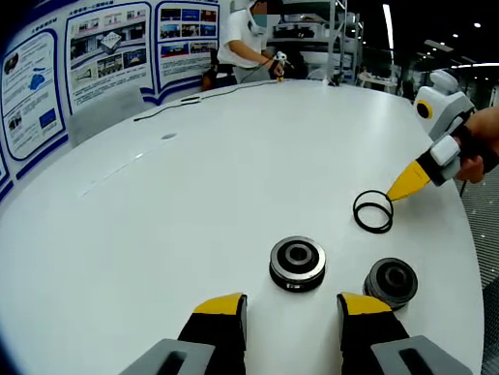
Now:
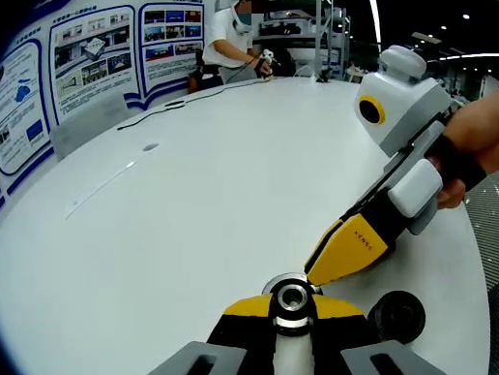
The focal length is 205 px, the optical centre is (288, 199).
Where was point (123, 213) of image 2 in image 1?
[142, 190]
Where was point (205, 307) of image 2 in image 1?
[217, 266]
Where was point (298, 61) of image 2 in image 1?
[311, 64]
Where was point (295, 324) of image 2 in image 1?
[300, 277]
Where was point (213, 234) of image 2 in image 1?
[228, 207]
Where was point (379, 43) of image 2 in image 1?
[391, 49]
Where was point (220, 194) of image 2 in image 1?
[236, 176]
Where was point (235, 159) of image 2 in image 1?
[250, 148]
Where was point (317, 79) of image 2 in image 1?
[329, 83]
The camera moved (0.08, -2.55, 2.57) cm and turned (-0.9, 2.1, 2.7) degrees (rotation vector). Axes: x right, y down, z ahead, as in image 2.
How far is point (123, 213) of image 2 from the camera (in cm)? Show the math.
Match in image 1: (142, 190)
Lens distortion: too large to triangulate
Depth by eye ≈ 20.7 cm
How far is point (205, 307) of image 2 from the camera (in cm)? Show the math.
Match in image 1: (217, 266)
Lens distortion: too large to triangulate
Depth by eye ≈ 13.1 cm
